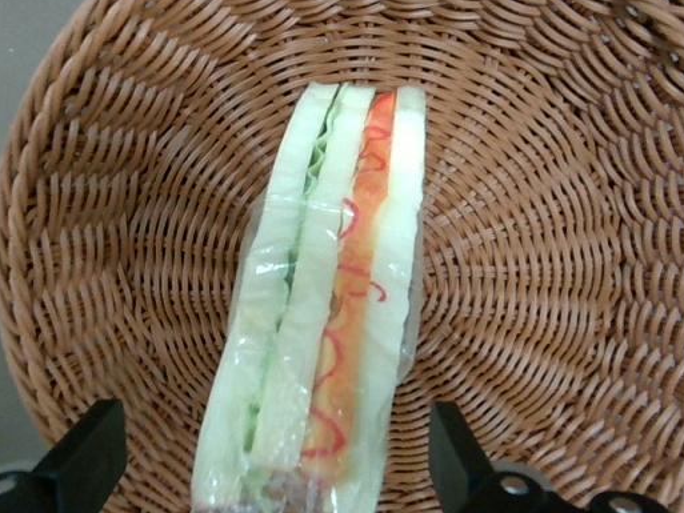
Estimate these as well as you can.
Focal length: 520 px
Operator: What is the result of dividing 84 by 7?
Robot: It is 12.
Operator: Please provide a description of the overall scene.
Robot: A wrapped sandwich with pale bread, a green leafy layer and an orange-red filling lies in a round brown woven basket. Two black gripper fingers are visible at the lower edge of the view. A plain grey surface can be seen beyond the basket on the left.
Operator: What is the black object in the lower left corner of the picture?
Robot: It appears to be one of the gripper's fingers.
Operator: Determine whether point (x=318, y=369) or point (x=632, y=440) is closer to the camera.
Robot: Point (x=318, y=369)
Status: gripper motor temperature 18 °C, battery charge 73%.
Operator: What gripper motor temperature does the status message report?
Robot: The reported gripper motor temperature is 18 °C.
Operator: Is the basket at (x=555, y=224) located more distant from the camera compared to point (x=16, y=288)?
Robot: Yep
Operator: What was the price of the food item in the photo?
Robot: That cannot be determined.
